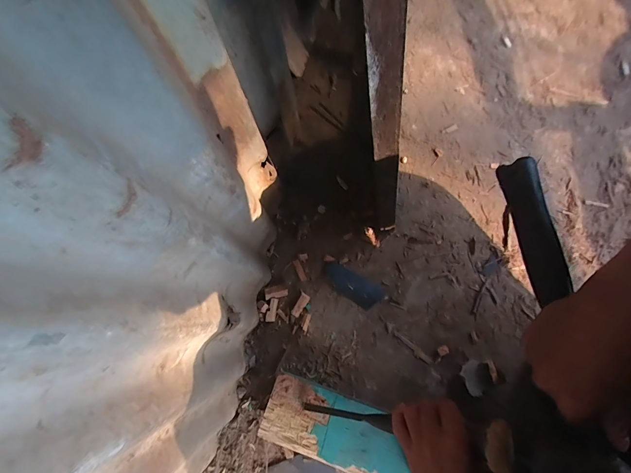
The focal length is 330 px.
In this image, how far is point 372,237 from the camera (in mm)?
630

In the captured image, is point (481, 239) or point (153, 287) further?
point (481, 239)

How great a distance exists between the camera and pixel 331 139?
0.714 m

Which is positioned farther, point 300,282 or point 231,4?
point 300,282

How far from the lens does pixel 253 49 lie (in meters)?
0.372

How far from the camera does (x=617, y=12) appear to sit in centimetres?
76.4

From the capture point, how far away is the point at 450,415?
36.5cm

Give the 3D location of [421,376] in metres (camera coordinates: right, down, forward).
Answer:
(0.177, 0.235, 0.559)

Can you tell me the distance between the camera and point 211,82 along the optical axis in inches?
11.66

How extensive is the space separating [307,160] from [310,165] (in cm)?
1.2

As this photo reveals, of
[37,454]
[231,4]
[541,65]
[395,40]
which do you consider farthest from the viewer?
[541,65]

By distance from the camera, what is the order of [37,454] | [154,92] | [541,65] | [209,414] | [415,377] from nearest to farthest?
[37,454], [154,92], [209,414], [415,377], [541,65]

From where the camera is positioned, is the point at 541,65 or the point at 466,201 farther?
the point at 541,65

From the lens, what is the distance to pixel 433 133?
697 mm

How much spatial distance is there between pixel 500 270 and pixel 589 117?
1.316ft

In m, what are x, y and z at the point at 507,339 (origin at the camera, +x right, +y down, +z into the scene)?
(0.331, 0.177, 0.577)

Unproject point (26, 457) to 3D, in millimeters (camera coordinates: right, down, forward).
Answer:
(-137, 105, 158)

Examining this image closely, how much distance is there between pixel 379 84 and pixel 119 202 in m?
0.217

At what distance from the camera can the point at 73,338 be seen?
16.4 centimetres

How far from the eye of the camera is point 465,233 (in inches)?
24.86

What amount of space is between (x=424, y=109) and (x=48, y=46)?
69.5 cm

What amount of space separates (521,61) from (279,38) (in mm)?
613

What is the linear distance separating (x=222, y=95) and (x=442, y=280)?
1.572 feet
